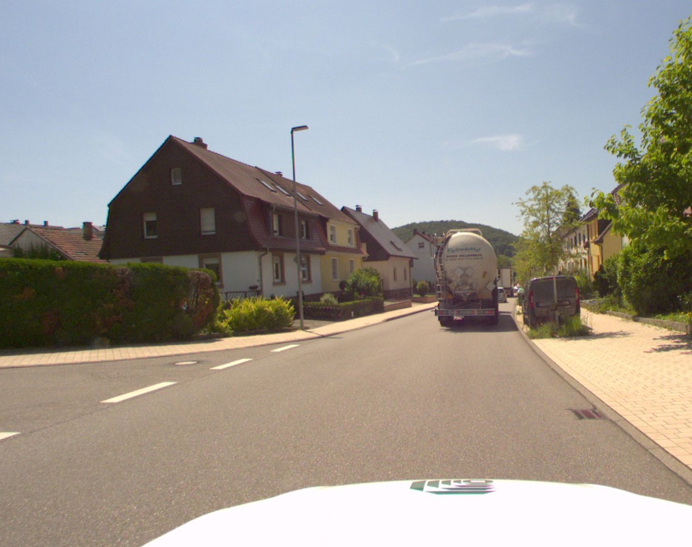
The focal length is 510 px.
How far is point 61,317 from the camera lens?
15.6 m

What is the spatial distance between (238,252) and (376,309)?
9.13 meters

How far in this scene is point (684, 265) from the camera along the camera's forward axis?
48.4 ft

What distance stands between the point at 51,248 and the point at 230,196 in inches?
670

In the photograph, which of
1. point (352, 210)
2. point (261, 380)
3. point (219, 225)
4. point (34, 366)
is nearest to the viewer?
point (261, 380)

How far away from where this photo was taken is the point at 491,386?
768cm

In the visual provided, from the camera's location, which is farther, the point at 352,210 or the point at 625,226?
the point at 352,210

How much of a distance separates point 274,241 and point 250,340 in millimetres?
12623

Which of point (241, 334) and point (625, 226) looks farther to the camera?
point (241, 334)

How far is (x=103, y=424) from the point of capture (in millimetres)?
6714

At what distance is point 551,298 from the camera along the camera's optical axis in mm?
16182

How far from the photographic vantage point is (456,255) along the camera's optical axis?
18716 mm

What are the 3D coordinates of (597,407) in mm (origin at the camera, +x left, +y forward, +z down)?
(-3283, 6066, 1721)

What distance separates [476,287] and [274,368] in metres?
10.1

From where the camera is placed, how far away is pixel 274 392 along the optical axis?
8316 millimetres

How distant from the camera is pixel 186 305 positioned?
679 inches

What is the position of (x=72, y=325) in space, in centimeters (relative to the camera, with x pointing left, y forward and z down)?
(729, 1574, 144)

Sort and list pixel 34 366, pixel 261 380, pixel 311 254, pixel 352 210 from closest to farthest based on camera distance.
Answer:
pixel 261 380 → pixel 34 366 → pixel 311 254 → pixel 352 210

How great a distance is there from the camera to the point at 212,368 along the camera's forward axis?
11.2 m

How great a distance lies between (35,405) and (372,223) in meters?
49.8

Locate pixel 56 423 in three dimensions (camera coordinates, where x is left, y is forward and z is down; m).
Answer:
(3.44, 7.04, 1.83)

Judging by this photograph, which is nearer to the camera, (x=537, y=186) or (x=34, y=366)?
(x=34, y=366)

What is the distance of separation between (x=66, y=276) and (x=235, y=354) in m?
5.52
